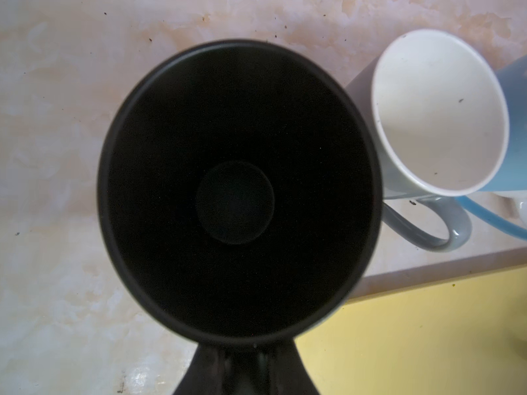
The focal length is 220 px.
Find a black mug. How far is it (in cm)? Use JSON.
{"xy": [240, 185], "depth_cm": 14.5}
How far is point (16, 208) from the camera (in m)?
0.16
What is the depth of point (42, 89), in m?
0.17
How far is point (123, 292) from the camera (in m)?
0.17
